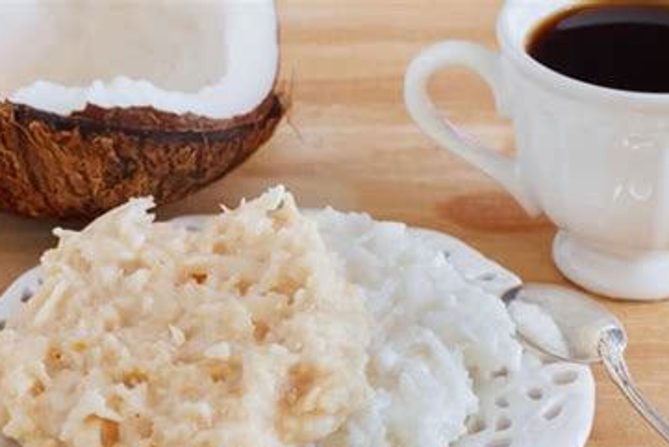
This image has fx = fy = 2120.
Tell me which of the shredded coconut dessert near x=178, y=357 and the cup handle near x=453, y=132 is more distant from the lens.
The cup handle
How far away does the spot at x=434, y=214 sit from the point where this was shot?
648 millimeters
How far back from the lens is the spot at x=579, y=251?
613 millimeters
